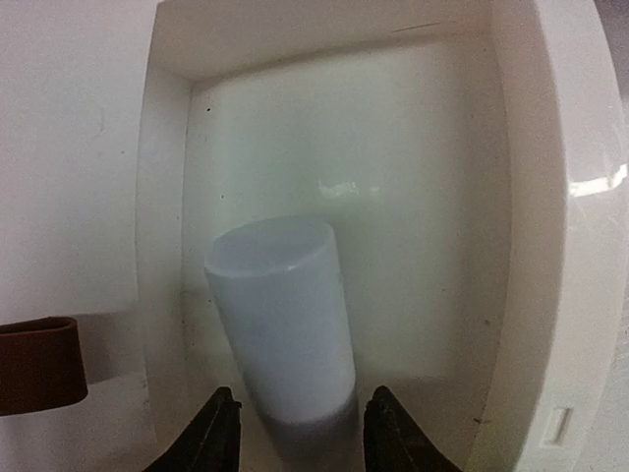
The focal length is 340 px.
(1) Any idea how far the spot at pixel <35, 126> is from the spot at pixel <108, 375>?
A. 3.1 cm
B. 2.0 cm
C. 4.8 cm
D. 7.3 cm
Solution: D
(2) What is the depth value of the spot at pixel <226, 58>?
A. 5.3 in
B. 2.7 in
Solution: A
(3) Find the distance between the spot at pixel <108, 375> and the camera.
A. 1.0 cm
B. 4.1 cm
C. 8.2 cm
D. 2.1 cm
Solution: C
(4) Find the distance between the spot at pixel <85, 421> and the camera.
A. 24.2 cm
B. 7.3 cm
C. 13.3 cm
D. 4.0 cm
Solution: B
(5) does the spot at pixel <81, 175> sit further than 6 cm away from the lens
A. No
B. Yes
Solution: B
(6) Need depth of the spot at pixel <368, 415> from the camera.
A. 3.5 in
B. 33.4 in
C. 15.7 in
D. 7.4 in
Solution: A
